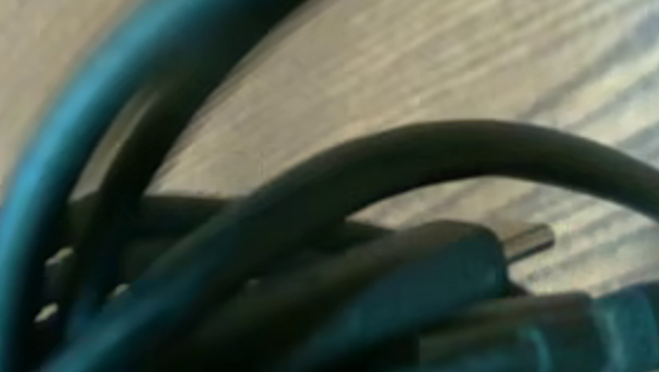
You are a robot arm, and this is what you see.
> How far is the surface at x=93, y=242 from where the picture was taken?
Approx. 7.7 cm
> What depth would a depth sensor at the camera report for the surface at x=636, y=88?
Approx. 19.2 cm
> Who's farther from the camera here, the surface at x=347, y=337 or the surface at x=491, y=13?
The surface at x=491, y=13
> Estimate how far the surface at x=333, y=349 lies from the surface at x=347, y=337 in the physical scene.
Approx. 0.2 cm
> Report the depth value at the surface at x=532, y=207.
Approx. 21.6 cm
